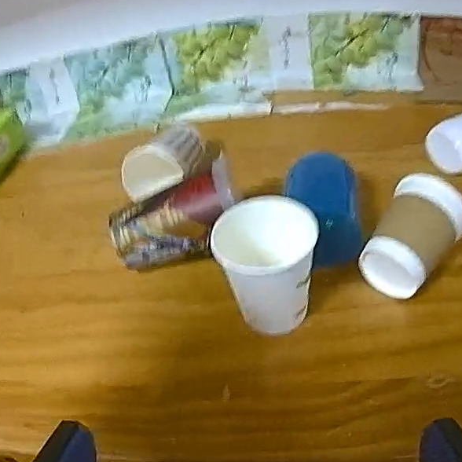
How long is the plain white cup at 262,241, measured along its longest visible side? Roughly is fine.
10 centimeters

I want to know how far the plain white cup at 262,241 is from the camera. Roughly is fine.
34 centimeters

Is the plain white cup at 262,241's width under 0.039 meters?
no

